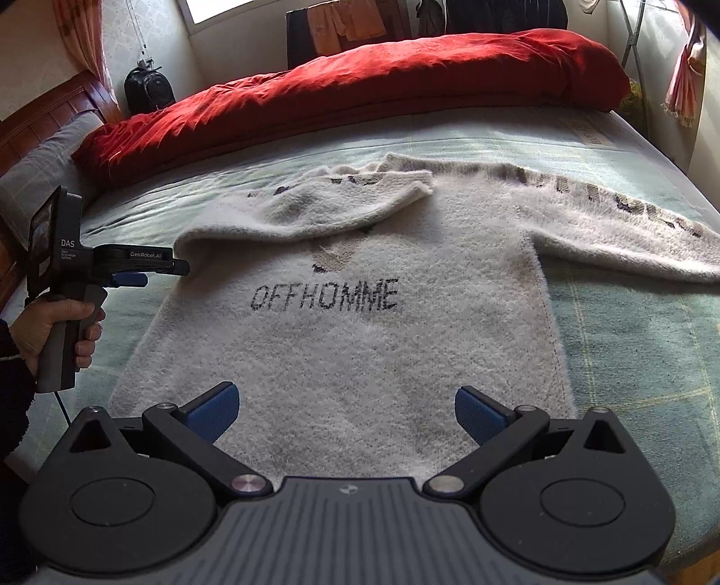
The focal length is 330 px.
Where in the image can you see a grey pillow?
(40,171)

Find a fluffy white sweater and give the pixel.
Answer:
(360, 341)

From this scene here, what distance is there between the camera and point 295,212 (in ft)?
1.386

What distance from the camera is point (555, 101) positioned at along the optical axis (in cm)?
59.7

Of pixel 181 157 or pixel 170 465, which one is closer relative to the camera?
pixel 170 465

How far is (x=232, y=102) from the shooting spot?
2.422 feet

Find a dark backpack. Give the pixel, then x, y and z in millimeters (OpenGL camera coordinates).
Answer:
(149, 90), at (-1090, 1197, -1300)

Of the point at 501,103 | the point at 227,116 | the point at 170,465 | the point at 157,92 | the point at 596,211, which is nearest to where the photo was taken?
the point at 170,465

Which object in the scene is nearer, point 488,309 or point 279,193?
point 488,309

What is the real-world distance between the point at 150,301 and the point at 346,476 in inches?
14.58

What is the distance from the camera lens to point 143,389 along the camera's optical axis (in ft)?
0.994

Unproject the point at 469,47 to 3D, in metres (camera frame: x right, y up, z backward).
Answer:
(0.317, 0.685, -0.637)

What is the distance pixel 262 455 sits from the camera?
0.777 feet

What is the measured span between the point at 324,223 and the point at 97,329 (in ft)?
0.934

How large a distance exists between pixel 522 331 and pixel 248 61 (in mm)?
2616

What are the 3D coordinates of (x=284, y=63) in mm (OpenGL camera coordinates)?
(-455, 1754, -1889)

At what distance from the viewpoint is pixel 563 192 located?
0.355m

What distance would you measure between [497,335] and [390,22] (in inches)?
70.63

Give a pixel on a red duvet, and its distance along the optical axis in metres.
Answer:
(360, 85), 0.645 metres

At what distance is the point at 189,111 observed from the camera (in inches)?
33.57

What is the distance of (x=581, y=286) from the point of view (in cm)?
27.6
